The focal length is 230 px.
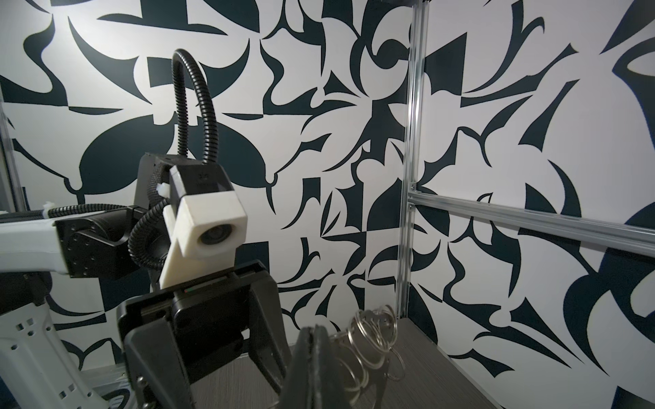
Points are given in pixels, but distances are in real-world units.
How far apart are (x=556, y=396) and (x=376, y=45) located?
874mm

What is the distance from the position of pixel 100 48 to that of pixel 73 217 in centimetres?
47.8

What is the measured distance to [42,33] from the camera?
48.4cm

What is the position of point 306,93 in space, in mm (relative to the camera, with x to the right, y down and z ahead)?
(-19, -302, 651)

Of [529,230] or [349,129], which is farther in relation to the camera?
[349,129]

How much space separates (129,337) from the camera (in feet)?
0.434

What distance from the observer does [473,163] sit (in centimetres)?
57.1

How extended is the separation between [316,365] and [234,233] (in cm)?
8.9

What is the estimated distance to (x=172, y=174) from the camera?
0.126 meters

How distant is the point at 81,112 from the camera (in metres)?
0.522

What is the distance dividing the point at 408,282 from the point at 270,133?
26.30 inches

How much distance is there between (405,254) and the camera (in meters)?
0.810

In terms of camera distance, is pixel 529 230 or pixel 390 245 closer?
pixel 529 230

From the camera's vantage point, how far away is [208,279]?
17.8 centimetres

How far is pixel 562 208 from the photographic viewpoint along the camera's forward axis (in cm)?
41.4

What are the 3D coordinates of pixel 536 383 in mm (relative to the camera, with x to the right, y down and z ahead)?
(458, 337, 468)

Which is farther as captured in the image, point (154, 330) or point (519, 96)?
point (519, 96)
